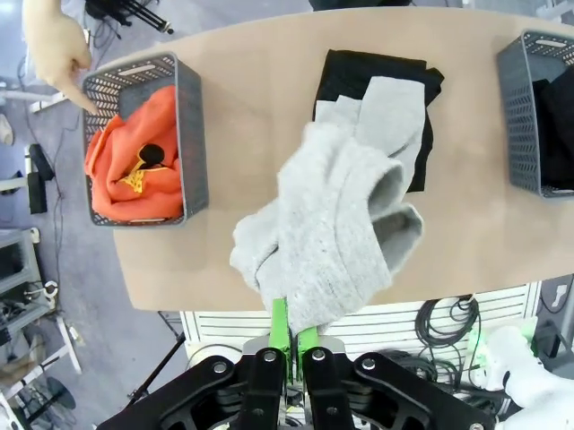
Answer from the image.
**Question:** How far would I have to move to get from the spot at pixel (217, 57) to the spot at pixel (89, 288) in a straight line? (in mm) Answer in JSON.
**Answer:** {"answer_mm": 1845}

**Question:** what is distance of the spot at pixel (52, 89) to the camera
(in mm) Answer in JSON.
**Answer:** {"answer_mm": 1587}

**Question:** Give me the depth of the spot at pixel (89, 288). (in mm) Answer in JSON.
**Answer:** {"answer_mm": 1804}

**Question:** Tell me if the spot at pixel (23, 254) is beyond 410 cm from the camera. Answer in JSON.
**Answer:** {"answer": false}

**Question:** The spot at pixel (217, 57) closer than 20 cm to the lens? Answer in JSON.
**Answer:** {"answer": false}

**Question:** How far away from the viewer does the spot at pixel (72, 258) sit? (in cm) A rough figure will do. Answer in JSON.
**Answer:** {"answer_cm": 178}

